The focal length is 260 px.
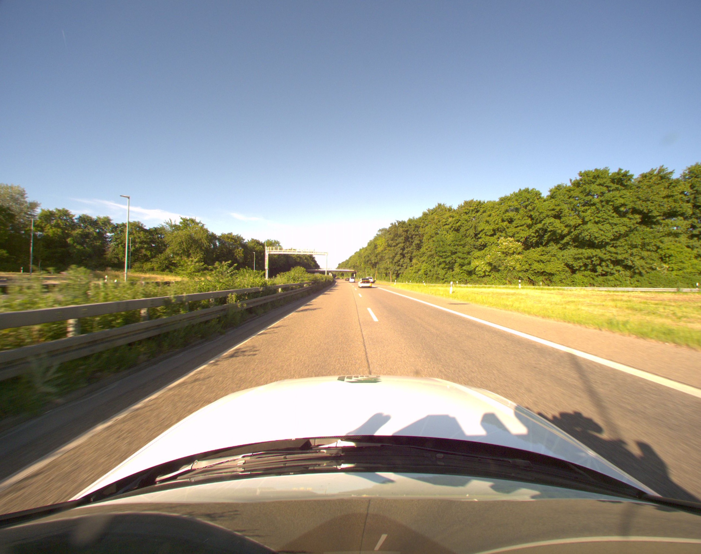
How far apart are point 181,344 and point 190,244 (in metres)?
82.7

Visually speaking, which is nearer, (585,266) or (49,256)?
(585,266)

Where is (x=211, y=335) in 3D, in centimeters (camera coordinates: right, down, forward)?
(-372, 154, 679)

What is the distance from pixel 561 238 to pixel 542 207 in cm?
488

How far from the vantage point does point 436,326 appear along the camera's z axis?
8.13 m

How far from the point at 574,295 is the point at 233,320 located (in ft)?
73.7

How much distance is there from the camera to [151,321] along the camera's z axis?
16.7 ft

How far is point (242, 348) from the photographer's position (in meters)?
5.76

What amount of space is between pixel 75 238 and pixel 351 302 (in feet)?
274

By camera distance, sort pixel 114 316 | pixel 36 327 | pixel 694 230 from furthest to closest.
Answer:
1. pixel 694 230
2. pixel 114 316
3. pixel 36 327

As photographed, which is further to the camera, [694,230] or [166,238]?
[166,238]

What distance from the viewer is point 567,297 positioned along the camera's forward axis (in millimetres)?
17981

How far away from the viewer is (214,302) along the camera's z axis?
7.72 m

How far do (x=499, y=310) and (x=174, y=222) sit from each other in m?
92.7

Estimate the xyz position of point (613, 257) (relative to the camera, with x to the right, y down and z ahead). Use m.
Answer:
(28.72, -1.97, 29.22)

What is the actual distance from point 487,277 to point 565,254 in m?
10.3

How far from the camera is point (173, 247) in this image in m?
75.1

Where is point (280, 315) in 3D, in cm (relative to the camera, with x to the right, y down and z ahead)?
(-314, 163, 1096)

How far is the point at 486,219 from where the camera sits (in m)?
40.2

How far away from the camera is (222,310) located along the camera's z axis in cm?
803

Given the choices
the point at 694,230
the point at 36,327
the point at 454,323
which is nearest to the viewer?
the point at 36,327

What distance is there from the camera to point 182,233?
7675 cm

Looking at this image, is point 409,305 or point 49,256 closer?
point 409,305
